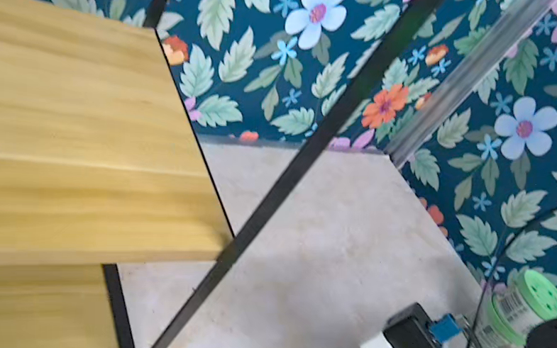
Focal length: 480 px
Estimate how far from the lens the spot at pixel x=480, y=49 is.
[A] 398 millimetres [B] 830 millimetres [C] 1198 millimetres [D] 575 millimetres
B
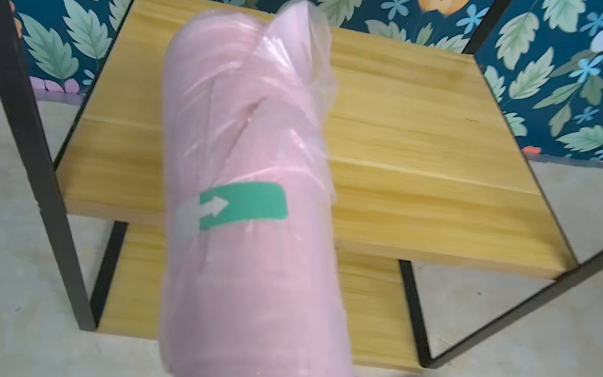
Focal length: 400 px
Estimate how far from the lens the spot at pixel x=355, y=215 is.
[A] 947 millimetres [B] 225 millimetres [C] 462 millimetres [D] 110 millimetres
B
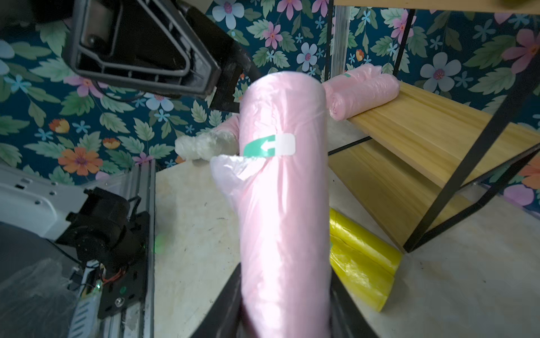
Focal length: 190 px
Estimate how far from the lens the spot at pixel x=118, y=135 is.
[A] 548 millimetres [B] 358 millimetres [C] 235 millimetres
A
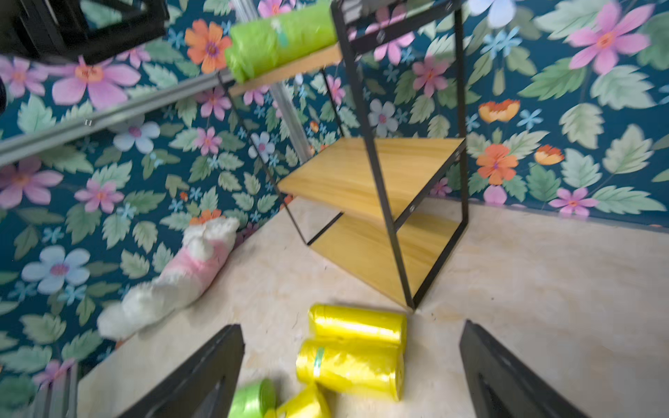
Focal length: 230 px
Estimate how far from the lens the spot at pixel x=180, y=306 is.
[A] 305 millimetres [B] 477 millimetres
B
